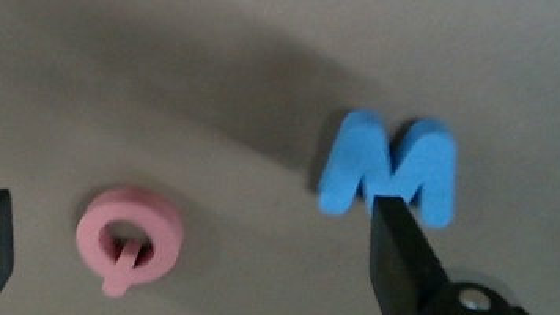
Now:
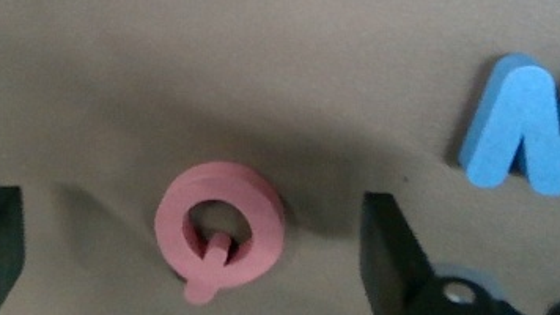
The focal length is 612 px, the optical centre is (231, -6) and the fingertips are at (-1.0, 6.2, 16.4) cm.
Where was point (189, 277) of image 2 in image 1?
[105, 276]
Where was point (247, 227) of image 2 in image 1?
[150, 240]
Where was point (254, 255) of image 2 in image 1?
[156, 261]
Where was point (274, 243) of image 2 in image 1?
[172, 252]
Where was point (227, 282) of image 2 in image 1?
[136, 281]
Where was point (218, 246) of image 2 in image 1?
[128, 254]
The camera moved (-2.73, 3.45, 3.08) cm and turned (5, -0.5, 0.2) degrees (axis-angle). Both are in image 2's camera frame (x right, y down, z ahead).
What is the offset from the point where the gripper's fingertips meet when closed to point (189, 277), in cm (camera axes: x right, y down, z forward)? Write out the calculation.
Same point in image 1: (105, 276)
Lens distortion: small
With the camera's turn undone = (105, 276) rotated by (-5, 0.5, -0.2) degrees = (106, 344)
Parallax in x = 106 - 189 = -83 px
Pixels from centre = 106 - 231 = -125 px
Depth = (focal length · move right - pixels from centre · move ahead) / parallax = (612 · (-2.73) - (-125) · 3.08) / (-83) = (-1670.76 - (-385)) / (-83) = -1285.76 / (-83) = 15.5 cm
Right of the camera = (x - centre x) · depth / focal length = (189 - 231) · 15.5 / 612 = -1.1 cm
Down from the camera = (y - centre y) · depth / focal length = (277 - (-6)) · 15.5 / 612 = 7.2 cm
From the fingertips = (right, down, depth) - fingertips = (-1.1, 7.2, 15.5) - (-1.0, 6.2, 16.4) = (-0.1, 1.0, -0.9) cm
Between the fingers? yes
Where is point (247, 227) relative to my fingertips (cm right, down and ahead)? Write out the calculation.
Same point in image 1: (150, 240)
Lens distortion: small
With the camera's turn undone = (150, 240) rotated by (-5, 0.5, -0.2) degrees = (153, 304)
Parallax in x = 153 - 247 = -94 px
Pixels from centre = 153 - 231 = -78 px
Depth = (focal length · move right - pixels from centre · move ahead) / parallax = (612 · (-2.73) - (-78) · 3.08) / (-94) = (-1670.76 - (-240.24)) / (-94) = -1430.52 / (-94) = 15.2 cm
Right of the camera = (x - centre x) · depth / focal length = (247 - 231) · 15.2 / 612 = 0.4 cm
Down from the camera = (y - centre y) · depth / focal length = (227 - (-6)) · 15.2 / 612 = 5.8 cm
From the fingertips = (right, down, depth) - fingertips = (0.4, 5.8, 15.2) - (-1.0, 6.2, 16.4) = (1.4, -0.4, -1.2) cm
Between the fingers? yes
